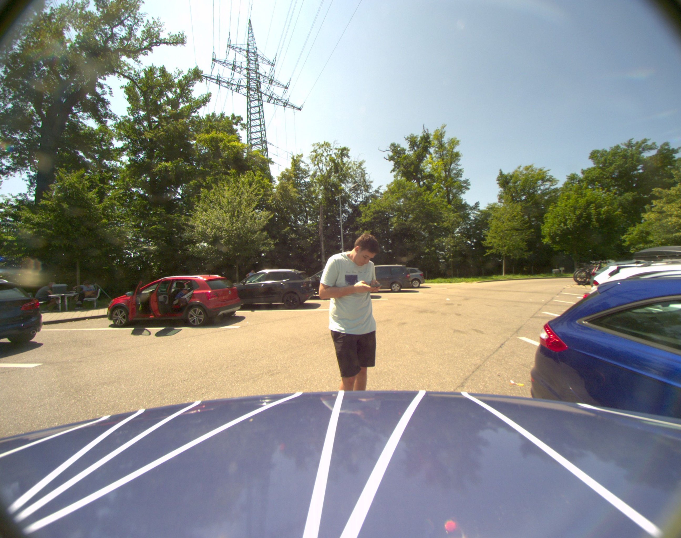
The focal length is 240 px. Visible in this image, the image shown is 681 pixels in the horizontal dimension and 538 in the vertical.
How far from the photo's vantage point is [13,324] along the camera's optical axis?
5.17 metres

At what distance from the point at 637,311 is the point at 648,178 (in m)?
71.4

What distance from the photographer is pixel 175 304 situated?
7.13 m

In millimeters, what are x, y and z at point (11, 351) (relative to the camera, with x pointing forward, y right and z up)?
(5597, -7728, -1857)

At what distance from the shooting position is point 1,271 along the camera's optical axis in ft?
48.9

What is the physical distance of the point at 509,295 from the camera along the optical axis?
1246 cm

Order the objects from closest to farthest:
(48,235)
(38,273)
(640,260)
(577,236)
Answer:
1. (640,260)
2. (48,235)
3. (38,273)
4. (577,236)

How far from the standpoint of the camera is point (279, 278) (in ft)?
36.2

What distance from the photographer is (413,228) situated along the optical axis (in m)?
27.2

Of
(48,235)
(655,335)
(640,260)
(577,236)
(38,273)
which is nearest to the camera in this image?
(655,335)

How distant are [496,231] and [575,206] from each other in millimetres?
7510

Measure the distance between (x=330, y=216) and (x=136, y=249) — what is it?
18.6 metres

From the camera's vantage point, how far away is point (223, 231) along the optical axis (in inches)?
626

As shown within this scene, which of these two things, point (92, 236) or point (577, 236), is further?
point (577, 236)

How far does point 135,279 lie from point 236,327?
17.3 m

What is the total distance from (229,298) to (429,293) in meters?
11.2

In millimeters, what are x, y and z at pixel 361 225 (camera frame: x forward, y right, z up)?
(26459, 2205, 5125)

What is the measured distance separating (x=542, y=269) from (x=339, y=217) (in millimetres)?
34974

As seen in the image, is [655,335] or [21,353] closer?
[655,335]

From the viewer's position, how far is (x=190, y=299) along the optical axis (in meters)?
6.83

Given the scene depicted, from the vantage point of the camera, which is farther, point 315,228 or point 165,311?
point 315,228

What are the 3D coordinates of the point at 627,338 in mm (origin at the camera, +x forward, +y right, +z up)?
(1380, 1648, -385)

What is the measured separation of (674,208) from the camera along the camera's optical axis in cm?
1369
